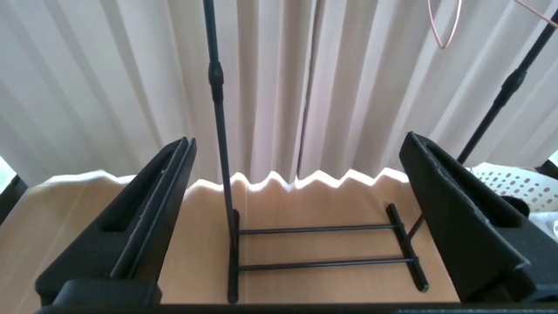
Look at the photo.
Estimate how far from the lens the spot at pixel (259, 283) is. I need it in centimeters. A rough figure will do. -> Approximately 111 centimeters.
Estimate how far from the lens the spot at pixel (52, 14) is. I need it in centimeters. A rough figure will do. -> Approximately 87 centimeters.
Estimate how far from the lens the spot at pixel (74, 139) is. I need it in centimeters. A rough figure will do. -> Approximately 123 centimeters.
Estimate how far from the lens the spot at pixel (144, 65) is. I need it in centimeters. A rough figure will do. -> Approximately 98 centimeters.
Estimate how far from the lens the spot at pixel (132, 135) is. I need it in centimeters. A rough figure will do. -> Approximately 122 centimeters.
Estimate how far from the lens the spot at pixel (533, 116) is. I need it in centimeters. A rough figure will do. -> Approximately 131 centimeters.
